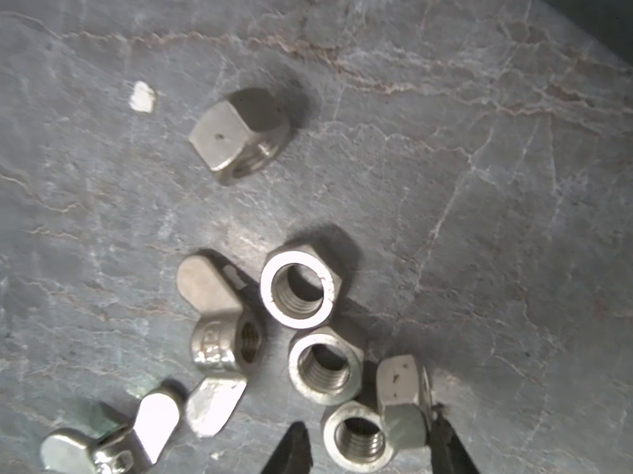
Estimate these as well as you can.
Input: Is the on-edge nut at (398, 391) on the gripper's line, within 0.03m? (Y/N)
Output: Y
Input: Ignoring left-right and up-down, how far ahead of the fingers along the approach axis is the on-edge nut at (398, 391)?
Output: 0.7cm
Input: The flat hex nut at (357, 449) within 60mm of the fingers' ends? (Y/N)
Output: Y
